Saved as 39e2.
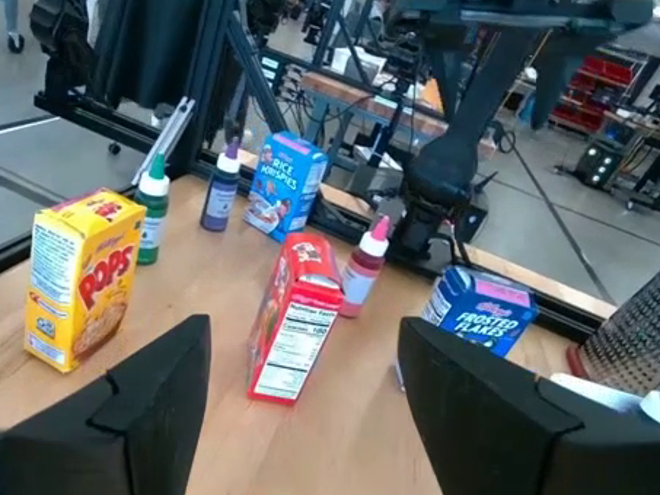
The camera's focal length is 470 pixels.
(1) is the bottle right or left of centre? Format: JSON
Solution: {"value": "left"}
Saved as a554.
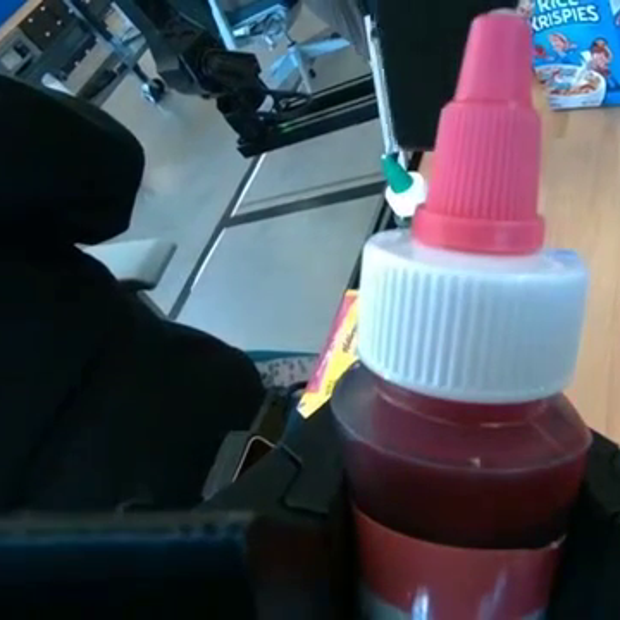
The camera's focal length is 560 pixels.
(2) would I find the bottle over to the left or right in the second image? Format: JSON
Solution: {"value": "right"}
